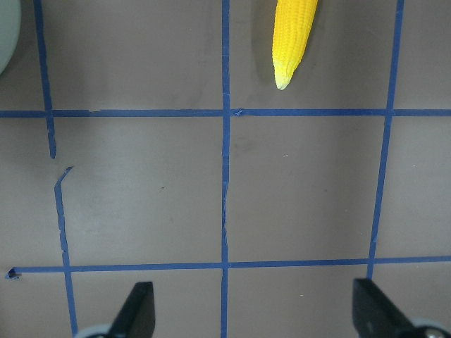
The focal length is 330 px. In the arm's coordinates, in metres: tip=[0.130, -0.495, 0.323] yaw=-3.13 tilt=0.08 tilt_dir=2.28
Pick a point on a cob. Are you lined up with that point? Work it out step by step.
Cob: pixel (294, 14)
Spot straight below the gripper: (223, 170)
Gap right in the picture ~ 0.089 m
Gap up in the picture ~ 0.202 m
Picture right, in the arm's axes = (cos(yaw), sin(yaw)) = (cos(-3.13), sin(-3.13)) = (-1.000, -0.012)
Picture up, in the arm's axes = (-sin(yaw), cos(yaw)) = (0.012, -1.000)
Move = gap right * picture right + gap up * picture up = 0.089 * (-1.000, -0.012) + 0.202 * (0.012, -1.000) = (-0.087, -0.203) m
Target = tip + move = (0.130, -0.495) + (-0.087, -0.203) = (0.043, -0.698) m
Distance to move = sqrt((-0.087)**2 + (-0.203)**2) = 0.221 m
Lined up (within 0.02 m)? 0.221 >= 0.02, so no
